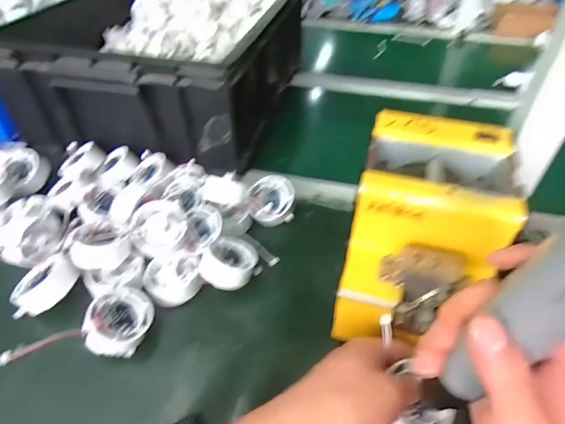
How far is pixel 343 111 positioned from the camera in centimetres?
75.2

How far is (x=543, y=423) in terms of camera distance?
17.6 cm

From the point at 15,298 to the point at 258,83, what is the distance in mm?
396

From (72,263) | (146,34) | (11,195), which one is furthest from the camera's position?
(146,34)

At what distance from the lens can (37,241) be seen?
16.71 inches

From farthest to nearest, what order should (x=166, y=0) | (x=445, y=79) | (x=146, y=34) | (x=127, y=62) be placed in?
(x=445, y=79)
(x=166, y=0)
(x=146, y=34)
(x=127, y=62)

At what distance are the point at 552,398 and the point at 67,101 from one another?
1.878ft

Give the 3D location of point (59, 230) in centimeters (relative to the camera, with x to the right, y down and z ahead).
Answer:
(-26.0, 2.1, 45.7)

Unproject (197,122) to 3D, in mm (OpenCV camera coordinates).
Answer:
(-113, -119, 508)

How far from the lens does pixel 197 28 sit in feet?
2.054

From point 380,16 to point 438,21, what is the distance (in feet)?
0.494

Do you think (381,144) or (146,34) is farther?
(146,34)

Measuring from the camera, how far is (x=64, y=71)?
0.466 meters

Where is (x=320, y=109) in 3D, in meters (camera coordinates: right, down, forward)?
(0.074, -0.199, 0.735)

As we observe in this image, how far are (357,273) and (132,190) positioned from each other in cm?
30.0

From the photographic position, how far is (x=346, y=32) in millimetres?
958

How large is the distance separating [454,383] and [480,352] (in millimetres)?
55

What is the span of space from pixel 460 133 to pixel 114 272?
14.53 inches

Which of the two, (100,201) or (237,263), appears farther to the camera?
(100,201)

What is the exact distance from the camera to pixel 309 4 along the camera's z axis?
105.0 cm

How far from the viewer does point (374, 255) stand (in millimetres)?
334

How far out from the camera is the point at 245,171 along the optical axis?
0.554m

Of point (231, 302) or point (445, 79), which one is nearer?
point (231, 302)
